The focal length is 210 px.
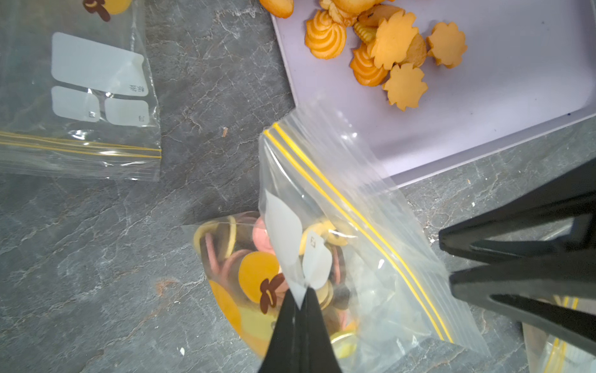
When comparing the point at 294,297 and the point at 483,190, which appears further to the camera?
the point at 483,190

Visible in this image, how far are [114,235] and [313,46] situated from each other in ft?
0.777

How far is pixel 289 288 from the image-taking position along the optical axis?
9.0 cm

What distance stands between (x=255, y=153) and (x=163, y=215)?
0.095 meters

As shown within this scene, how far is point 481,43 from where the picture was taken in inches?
9.26

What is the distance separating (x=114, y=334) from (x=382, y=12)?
352mm

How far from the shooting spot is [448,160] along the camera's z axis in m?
0.230

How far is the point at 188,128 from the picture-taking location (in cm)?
19.1

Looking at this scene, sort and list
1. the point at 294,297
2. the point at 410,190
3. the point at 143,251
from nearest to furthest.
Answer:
the point at 294,297 → the point at 143,251 → the point at 410,190

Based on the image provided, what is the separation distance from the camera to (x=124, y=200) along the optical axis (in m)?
0.184

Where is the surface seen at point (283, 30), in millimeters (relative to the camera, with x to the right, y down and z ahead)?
(-14, -139, 199)

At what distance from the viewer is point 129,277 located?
0.611 feet

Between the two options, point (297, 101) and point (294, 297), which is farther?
point (297, 101)

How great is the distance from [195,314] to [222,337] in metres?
0.032

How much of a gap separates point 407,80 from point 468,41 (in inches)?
4.02

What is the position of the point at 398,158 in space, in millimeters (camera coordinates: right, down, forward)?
(105, -28, 222)

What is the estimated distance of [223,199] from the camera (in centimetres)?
19.7

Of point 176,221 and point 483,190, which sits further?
point 483,190

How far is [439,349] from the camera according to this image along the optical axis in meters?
0.238

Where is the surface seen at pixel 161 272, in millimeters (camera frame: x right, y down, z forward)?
(-121, 71, 190)

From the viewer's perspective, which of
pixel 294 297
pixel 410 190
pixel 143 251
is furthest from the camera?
pixel 410 190

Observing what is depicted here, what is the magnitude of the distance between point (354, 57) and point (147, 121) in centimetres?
19.3

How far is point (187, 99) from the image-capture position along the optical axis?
190 millimetres
